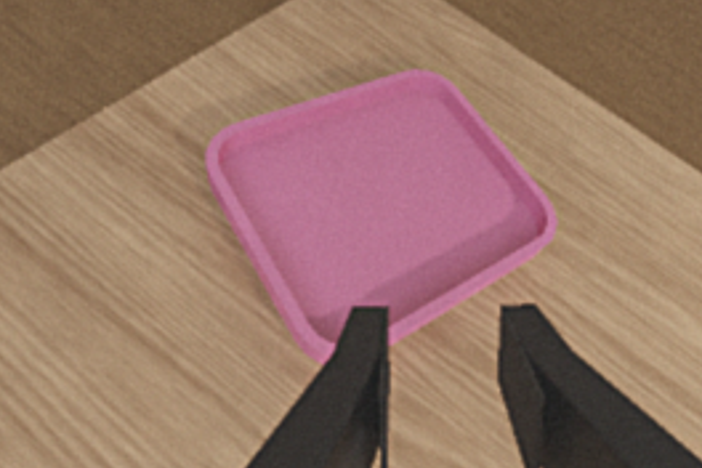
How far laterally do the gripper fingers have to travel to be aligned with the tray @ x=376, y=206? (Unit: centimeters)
It comes to 3 centimeters to the left.
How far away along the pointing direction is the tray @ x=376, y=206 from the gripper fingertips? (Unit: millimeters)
About 206 millimeters, forward only.
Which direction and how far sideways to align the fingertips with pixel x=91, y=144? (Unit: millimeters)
Around 202 millimeters to the left.
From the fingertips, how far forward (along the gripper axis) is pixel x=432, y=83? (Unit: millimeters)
About 286 millimeters along the axis.
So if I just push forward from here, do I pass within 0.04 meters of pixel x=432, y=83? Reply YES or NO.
NO.
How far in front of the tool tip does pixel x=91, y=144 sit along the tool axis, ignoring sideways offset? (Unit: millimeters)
192 millimeters.
